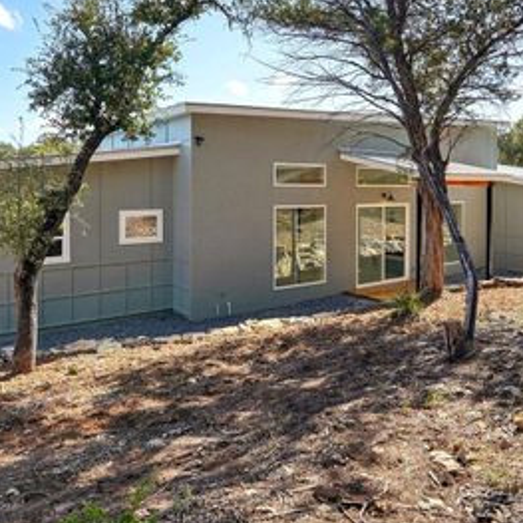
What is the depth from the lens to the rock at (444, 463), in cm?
361.1
